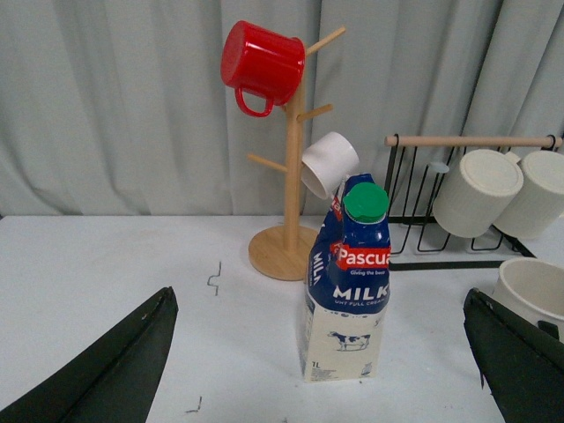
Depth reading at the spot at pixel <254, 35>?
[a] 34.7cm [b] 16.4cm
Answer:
a
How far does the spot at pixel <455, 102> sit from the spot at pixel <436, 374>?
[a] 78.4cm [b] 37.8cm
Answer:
b
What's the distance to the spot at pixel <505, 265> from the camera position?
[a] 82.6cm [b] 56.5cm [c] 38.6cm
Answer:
c
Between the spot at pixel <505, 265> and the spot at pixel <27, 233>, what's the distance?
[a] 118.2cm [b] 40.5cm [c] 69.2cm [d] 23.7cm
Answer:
c
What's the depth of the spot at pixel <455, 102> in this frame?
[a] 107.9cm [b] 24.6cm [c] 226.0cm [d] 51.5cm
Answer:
d
